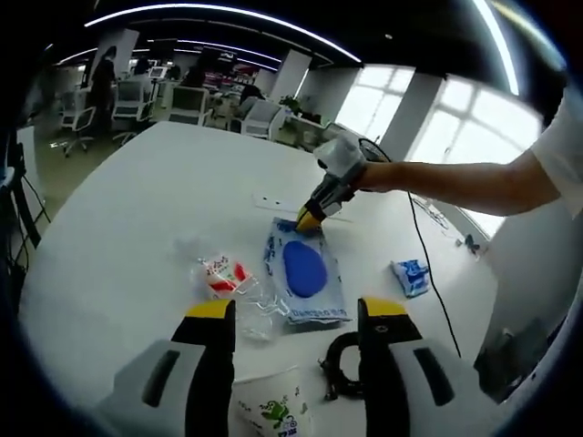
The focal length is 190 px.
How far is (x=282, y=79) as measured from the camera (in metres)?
4.58

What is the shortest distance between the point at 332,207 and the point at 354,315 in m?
0.19

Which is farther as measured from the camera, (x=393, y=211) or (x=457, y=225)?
(x=457, y=225)

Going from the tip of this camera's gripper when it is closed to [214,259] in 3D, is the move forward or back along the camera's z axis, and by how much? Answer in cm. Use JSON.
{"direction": "forward", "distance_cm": 7.9}

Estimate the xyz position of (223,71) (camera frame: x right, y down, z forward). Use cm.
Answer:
(-116.6, -231.0, 224.7)

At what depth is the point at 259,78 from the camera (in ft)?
15.90

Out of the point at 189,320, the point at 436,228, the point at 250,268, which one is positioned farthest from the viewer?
the point at 436,228

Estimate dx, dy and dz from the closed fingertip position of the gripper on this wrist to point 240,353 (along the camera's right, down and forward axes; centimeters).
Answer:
(-6.1, 10.7, 4.7)

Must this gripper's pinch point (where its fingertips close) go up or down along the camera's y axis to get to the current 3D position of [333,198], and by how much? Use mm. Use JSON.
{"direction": "up", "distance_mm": 83}

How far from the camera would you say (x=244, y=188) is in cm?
46.5

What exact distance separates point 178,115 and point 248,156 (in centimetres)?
180.1

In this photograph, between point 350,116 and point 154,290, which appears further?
point 350,116

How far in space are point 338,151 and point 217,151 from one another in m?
0.46

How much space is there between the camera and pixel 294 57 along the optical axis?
419.9 centimetres

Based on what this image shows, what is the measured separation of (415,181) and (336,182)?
0.15 metres

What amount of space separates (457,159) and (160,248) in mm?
2850

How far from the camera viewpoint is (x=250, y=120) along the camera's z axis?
2.12 m

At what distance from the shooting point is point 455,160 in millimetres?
1781

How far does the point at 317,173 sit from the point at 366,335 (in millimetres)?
743

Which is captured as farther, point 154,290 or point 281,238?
point 281,238

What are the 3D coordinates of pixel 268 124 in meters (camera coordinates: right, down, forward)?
(-0.381, -1.230, 2.340)

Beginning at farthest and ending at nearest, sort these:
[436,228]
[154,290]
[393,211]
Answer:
[436,228] → [393,211] → [154,290]

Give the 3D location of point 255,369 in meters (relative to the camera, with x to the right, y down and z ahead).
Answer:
(-0.046, 0.172, 0.162)

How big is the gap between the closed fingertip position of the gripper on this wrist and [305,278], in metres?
0.18

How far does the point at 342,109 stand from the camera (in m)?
4.00

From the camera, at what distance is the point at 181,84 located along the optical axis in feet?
4.59

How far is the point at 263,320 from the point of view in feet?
0.63
